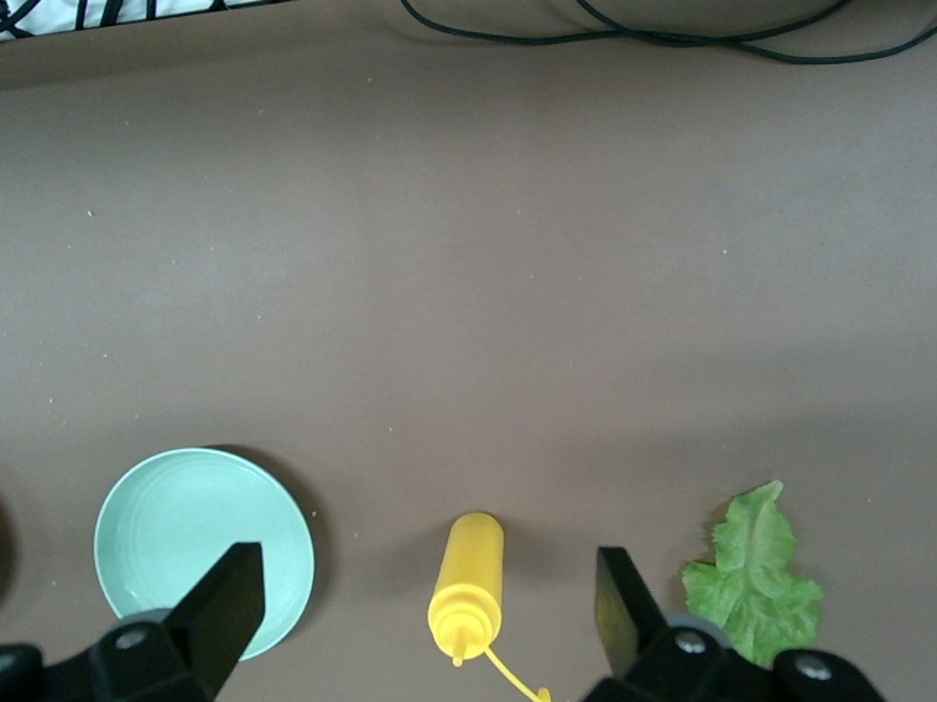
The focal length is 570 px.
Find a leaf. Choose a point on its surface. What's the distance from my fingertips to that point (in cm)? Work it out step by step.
Where the fingertips would meet: at (435, 559), depth ≈ 16.4 cm
Leaf: at (766, 607), depth ≈ 47.8 cm
Forward = object depth - fingertip depth = 47.8 - 16.4 = 31.4 cm
Right of the fingertips ≈ 26.1 cm
Down from the fingertips ≈ 15.7 cm
Straight-line distance = sqrt(forward^2 + right^2 + down^2) = sqrt(31.4^2 + 26.1^2 + 15.7^2) = 43.7 cm
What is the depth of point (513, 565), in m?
0.502
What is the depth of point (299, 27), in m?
0.467
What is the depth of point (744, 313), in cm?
46.8
